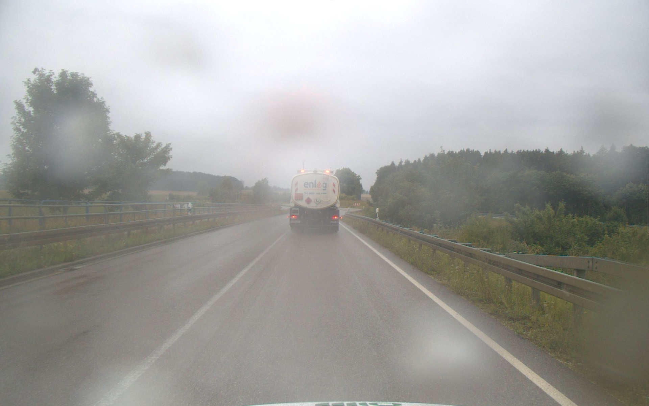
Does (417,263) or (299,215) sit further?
(299,215)

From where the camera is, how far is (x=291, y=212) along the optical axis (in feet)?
86.3

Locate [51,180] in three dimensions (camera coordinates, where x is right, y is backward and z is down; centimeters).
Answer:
(-1354, -2656, -91)

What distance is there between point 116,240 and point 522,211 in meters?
15.8

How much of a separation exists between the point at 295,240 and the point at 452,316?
19.1 m

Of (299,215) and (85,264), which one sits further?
(299,215)

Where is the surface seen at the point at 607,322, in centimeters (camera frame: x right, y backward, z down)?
(319, -628, 135)

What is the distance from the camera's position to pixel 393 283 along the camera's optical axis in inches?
410

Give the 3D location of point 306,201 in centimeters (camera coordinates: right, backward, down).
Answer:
(-115, -2631, 8)

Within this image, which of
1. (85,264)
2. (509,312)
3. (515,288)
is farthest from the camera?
(85,264)

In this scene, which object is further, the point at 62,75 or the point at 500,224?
the point at 62,75

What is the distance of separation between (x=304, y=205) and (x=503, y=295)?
18.8m

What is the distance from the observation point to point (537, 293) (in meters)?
8.21

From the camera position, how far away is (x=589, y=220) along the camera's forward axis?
853 inches

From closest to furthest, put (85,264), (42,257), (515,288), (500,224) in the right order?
1. (515,288)
2. (42,257)
3. (85,264)
4. (500,224)

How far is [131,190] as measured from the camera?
122 ft

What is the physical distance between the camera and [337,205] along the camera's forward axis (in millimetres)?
26479

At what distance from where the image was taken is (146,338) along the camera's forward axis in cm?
605

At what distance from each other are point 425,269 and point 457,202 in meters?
20.7

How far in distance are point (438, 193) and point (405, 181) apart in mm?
14848

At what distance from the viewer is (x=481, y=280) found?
9047 mm

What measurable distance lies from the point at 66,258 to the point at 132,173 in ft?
80.2

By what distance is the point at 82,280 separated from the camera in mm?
9906
